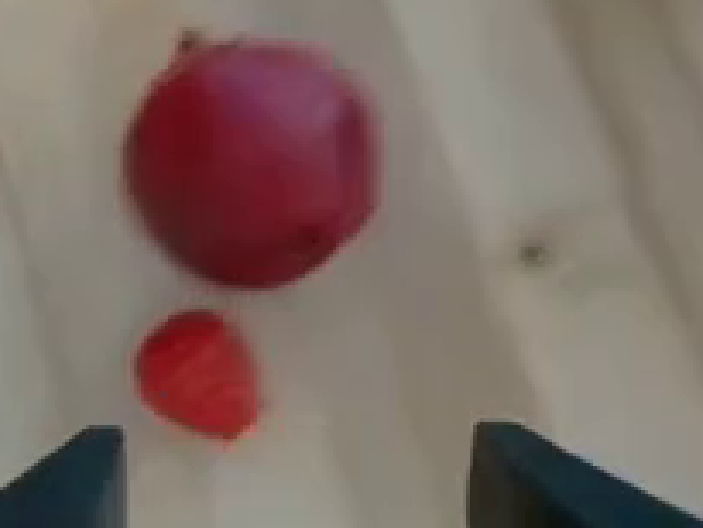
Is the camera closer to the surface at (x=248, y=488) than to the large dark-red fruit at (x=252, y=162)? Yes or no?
No
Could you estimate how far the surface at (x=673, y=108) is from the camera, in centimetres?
24.3 centimetres
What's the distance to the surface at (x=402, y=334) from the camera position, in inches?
9.2 inches
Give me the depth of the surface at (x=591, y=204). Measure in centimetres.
24.0 centimetres
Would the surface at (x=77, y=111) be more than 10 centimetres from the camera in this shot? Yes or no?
Yes
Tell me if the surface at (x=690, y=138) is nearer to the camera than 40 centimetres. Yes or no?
Yes
